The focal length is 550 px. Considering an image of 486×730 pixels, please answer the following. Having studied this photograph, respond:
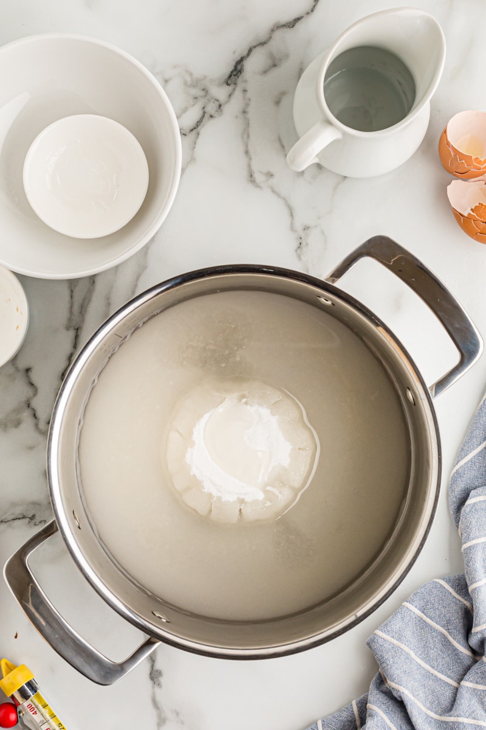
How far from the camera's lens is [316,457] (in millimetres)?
627

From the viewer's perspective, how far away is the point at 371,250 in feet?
1.86

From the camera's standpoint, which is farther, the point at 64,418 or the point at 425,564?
the point at 425,564

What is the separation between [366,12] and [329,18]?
43 mm

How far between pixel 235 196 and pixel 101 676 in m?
0.53

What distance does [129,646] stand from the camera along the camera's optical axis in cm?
65

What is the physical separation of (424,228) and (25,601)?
1.92 ft

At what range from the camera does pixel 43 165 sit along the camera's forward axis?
598mm

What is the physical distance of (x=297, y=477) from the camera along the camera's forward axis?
0.62m

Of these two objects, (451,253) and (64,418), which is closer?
(64,418)

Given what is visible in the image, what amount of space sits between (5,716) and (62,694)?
0.06 m

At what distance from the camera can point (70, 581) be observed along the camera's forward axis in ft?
2.12

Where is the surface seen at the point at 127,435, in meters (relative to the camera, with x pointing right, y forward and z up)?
(-0.13, 0.60, -0.08)

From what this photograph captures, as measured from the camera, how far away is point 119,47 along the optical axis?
2.04ft

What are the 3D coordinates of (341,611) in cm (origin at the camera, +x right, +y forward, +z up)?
(10, 55, -24)

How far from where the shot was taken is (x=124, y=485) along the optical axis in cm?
59

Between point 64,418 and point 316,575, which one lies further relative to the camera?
point 316,575

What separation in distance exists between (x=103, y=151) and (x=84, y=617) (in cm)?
53

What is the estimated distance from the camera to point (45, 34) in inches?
21.5

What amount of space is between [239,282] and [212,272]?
2.2 inches

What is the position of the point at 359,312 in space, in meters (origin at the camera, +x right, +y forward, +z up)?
(0.11, 0.51, 0.05)
